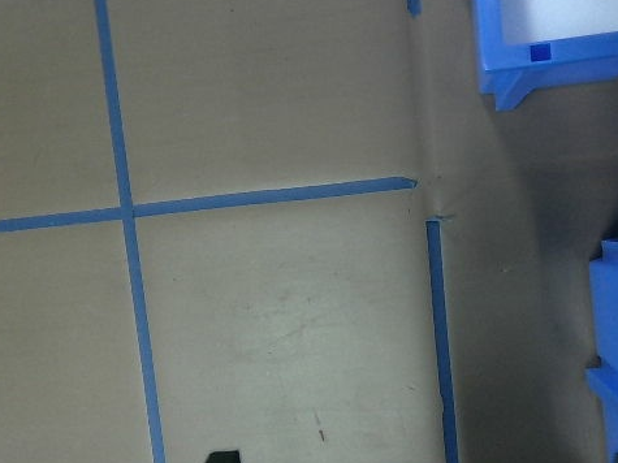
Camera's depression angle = 79 deg
